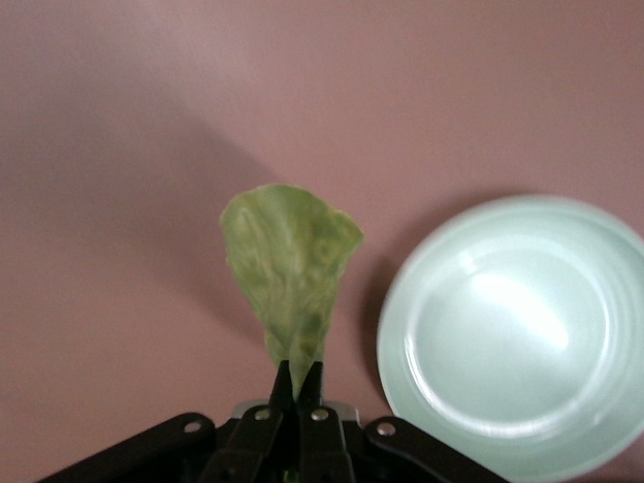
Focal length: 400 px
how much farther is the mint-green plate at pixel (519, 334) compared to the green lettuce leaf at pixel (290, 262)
0.096 m

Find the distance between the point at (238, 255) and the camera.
0.187 m

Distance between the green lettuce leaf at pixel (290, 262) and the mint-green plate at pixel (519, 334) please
0.191 m

